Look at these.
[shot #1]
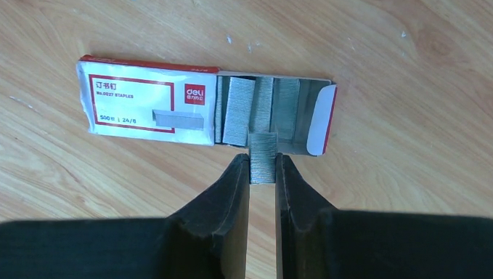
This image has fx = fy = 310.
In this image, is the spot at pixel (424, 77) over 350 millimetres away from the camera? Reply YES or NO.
NO
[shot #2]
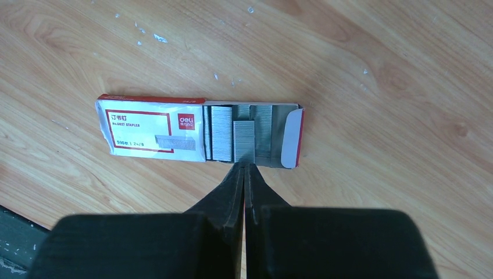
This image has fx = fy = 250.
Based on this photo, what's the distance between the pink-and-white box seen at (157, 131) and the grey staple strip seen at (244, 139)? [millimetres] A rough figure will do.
54 millimetres
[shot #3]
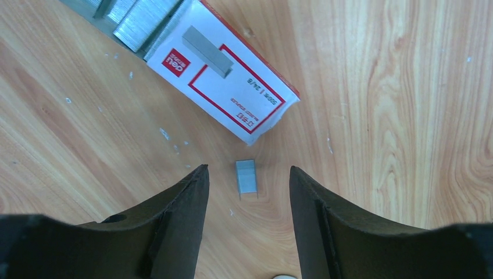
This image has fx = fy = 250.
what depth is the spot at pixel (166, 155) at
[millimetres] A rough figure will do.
160 millimetres
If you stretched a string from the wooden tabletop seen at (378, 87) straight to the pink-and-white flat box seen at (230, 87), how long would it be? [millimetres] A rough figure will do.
83 millimetres
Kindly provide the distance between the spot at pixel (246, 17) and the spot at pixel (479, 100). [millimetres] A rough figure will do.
143 millimetres
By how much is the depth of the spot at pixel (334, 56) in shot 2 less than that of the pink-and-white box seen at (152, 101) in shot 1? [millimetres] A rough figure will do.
22 millimetres
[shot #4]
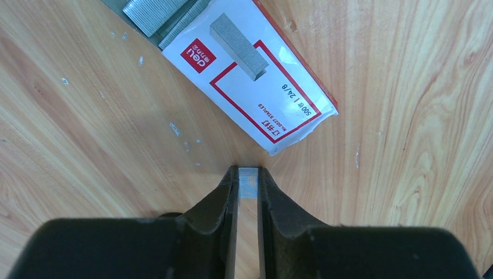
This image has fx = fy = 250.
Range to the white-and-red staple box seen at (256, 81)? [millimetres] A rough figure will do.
100 millimetres
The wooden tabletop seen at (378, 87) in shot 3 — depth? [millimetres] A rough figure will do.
139 millimetres
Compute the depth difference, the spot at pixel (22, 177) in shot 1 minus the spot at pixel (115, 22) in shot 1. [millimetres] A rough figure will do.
47 millimetres
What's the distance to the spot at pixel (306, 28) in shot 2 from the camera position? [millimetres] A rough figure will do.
129 millimetres
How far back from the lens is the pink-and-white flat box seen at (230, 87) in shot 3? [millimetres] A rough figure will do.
124 millimetres
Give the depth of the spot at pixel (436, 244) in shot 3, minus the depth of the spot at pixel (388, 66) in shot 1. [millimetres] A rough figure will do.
-109 millimetres
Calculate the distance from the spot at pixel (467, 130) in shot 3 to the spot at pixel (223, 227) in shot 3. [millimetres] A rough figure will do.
181 millimetres
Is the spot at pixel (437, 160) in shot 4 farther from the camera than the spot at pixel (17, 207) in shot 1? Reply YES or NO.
NO
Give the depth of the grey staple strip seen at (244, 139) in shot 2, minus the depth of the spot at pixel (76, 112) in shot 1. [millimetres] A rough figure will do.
-26 millimetres
